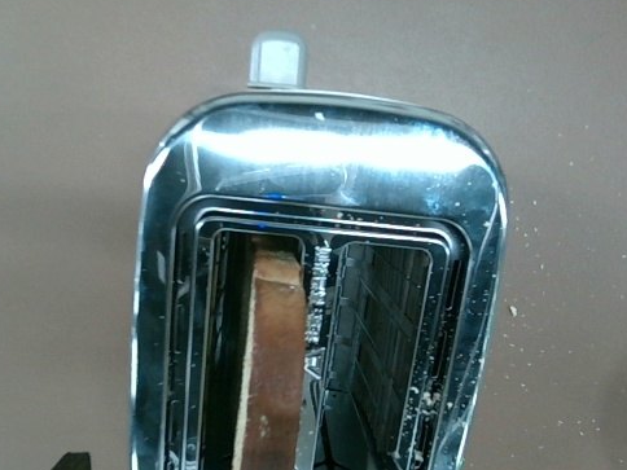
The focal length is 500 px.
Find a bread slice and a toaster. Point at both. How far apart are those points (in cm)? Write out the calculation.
Bread slice: pixel (276, 319), depth ~ 17.3 cm
Toaster: pixel (377, 193), depth ~ 19.3 cm
Offset across the image ~ 6.1 cm
Depth offset = 19.3 - 17.3 = 2.0 cm
Total distance = sqrt(offset across the image**2 + depth offset**2) = sqrt(6.1**2 + 2.0**2) = 6.4 cm
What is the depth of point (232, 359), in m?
0.223
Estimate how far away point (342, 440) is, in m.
0.259
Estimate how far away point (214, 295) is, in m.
0.210
